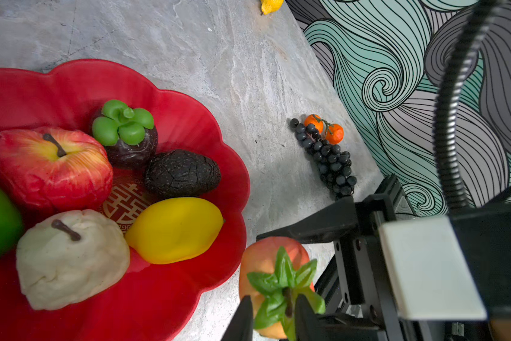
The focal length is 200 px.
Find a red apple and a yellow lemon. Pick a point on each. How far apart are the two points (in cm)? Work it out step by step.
Red apple: at (53, 169), depth ≈ 14.5 cm
Yellow lemon: at (176, 228), depth ≈ 18.6 cm
Offset in the image plane ≈ 8.3 cm
Depth offset = 18.6 - 14.5 = 4.1 cm
Total distance = √(offset in the image plane² + depth offset²) = √(8.3² + 4.1²) = 9.3 cm
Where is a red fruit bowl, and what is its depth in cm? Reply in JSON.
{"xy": [117, 326], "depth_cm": 16.5}
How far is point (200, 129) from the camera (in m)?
0.263
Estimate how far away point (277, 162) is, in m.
0.370
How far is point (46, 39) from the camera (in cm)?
22.7
